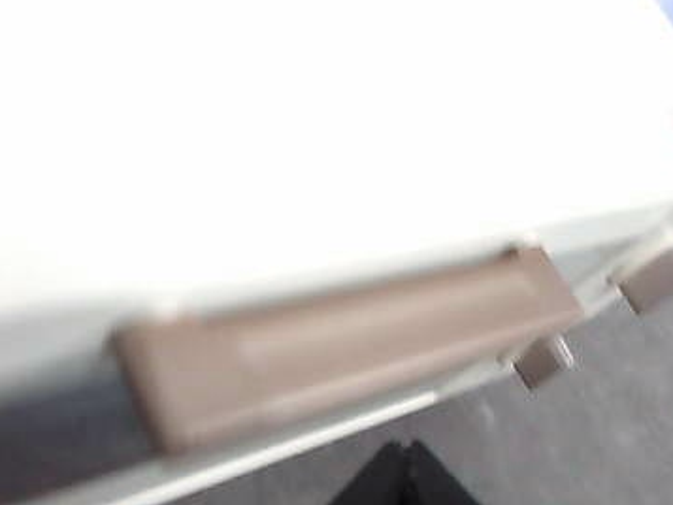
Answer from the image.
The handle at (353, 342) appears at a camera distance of 19.5 cm.
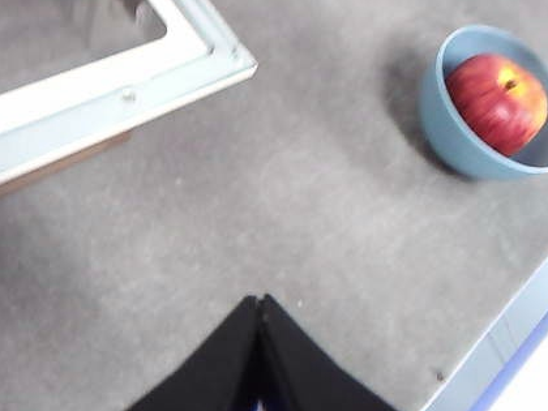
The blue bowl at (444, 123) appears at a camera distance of 41.5 cm.
